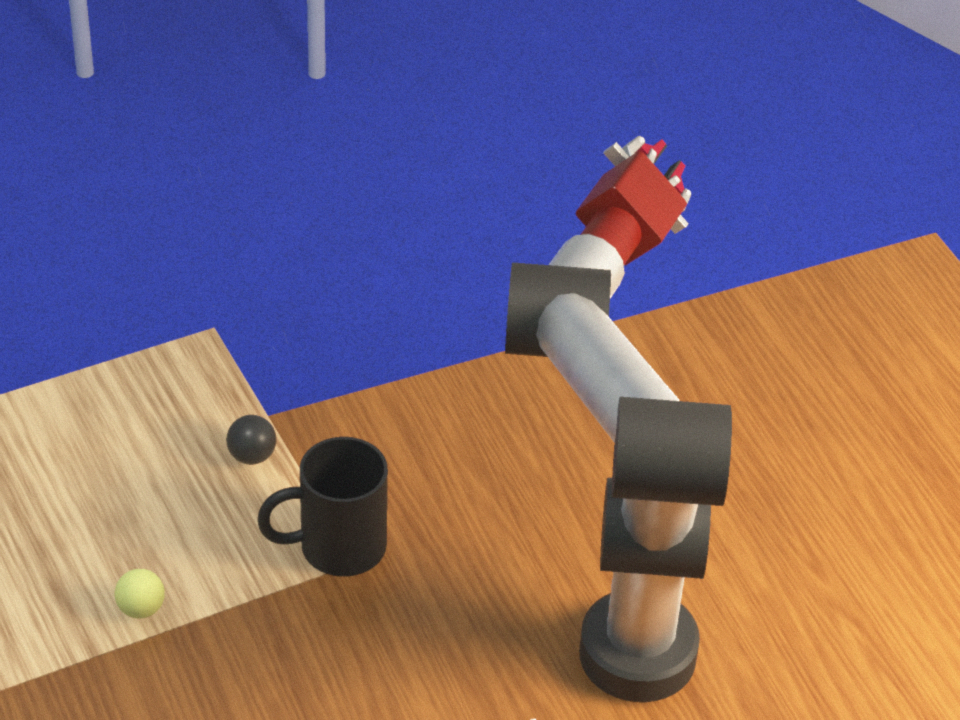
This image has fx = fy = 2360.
Question: What's the range from the camera to the point at (644, 623) (centimetres)?
Answer: Approximately 181 cm.

Question: distance from the mug @ (335, 522) to the ball @ (251, 439) (centimetres)?
Answer: Approximately 14 cm.

Question: What distance is there between the point at (604, 323) and the point at (648, 478) (centimetres)?
Answer: Approximately 18 cm.

Question: What's the camera's distance to the ball @ (251, 439) (centimetres)?
Answer: Approximately 199 cm.

Question: Find the depth of the mug @ (335, 522). (in centimetres)
Answer: Approximately 189 cm.

